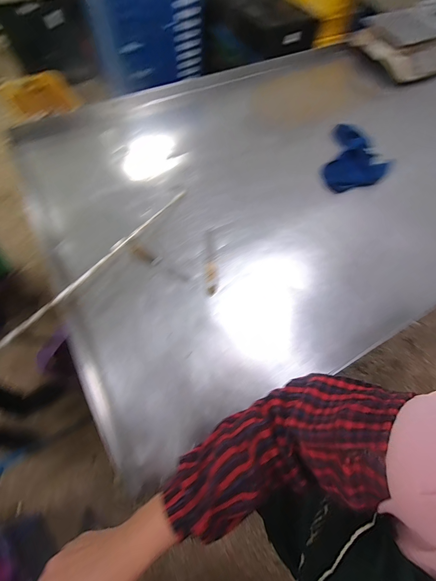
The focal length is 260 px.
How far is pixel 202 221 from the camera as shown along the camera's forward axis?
0.73 meters

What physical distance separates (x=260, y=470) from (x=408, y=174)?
188.2 cm

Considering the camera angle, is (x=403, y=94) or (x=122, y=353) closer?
(x=122, y=353)

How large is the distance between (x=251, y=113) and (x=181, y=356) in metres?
1.04

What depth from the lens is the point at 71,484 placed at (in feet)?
3.24

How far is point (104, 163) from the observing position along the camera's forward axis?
3.010ft

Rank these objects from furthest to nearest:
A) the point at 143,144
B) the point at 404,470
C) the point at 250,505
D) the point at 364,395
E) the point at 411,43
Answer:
the point at 411,43 → the point at 143,144 → the point at 250,505 → the point at 364,395 → the point at 404,470

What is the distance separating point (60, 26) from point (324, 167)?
2425mm

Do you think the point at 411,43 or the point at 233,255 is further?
the point at 411,43

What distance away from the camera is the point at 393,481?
183 mm

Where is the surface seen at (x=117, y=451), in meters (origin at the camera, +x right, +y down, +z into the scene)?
(-0.179, 0.288, 0.459)

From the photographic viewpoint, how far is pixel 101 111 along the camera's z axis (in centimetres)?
86.1

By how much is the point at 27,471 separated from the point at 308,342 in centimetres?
122.2

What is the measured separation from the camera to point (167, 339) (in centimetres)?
58.8

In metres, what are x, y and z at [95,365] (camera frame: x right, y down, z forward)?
(-0.254, 0.156, 0.530)

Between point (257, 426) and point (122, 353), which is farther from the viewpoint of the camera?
point (122, 353)

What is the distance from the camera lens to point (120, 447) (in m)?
0.47

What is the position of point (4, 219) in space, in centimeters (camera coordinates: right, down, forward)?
(-111.9, -37.2, 134.5)

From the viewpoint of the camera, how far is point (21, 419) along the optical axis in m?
0.97

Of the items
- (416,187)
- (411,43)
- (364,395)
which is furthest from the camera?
(416,187)

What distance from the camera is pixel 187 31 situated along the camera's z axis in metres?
1.15

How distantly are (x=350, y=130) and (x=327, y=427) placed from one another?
1042 mm

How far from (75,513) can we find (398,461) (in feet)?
3.97
